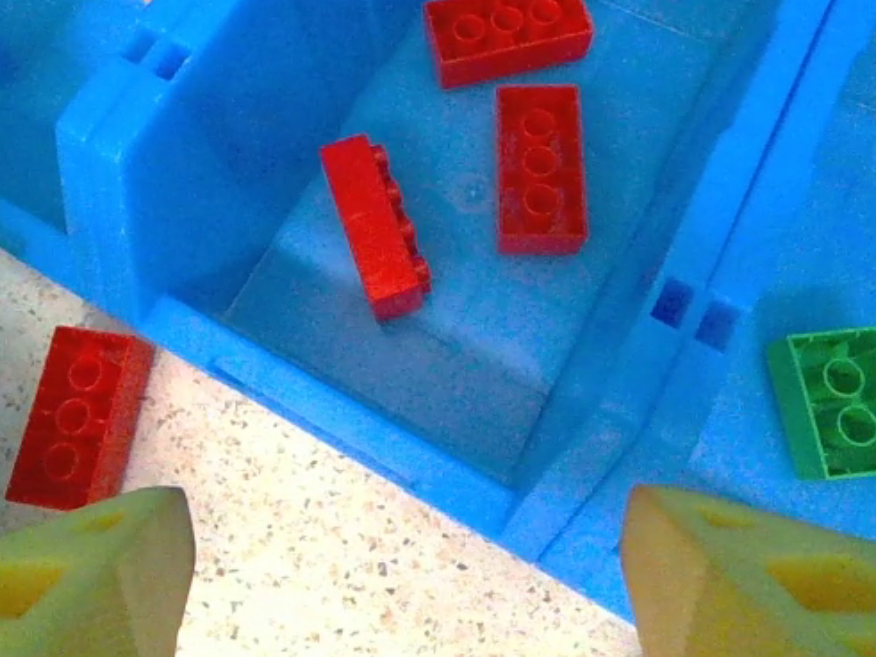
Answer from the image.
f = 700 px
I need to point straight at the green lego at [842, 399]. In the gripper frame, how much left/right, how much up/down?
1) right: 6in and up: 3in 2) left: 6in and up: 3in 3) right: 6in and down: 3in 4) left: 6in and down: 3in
3
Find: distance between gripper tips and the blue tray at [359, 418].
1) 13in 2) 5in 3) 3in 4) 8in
2
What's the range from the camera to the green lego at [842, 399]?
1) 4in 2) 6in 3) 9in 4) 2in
3
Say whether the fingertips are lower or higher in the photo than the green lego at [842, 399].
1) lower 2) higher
1
